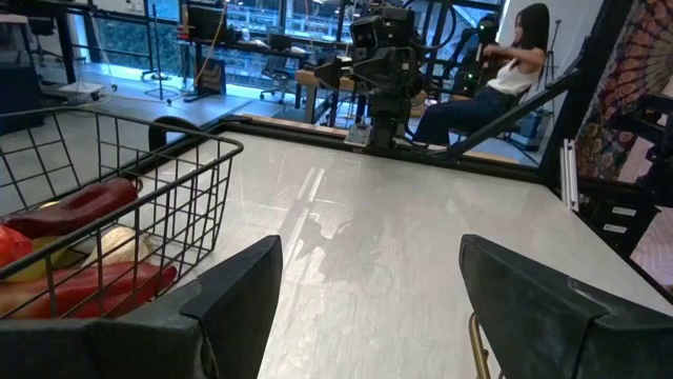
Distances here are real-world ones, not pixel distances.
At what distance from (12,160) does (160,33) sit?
2315 mm

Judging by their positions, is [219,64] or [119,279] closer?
[119,279]

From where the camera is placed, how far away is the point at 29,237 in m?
0.277

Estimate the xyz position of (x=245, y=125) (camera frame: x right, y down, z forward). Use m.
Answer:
(-0.217, -0.153, 0.781)

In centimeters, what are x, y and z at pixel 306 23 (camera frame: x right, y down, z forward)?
(-36.7, -184.9, 371.5)

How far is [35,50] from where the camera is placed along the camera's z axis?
10.947 ft

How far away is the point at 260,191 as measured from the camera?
1.727ft

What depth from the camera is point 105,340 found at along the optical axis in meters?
0.038

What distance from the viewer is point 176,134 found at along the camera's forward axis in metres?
0.667

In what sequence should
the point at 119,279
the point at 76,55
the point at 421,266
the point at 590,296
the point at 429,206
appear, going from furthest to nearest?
the point at 76,55
the point at 429,206
the point at 421,266
the point at 119,279
the point at 590,296

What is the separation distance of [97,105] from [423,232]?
401.0cm

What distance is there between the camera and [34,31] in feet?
10.507

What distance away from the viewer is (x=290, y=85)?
4070mm

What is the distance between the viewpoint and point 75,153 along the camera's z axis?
241.5 centimetres

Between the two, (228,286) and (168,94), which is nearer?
(228,286)

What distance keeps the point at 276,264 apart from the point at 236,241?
0.324 metres

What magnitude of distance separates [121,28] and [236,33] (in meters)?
1.376
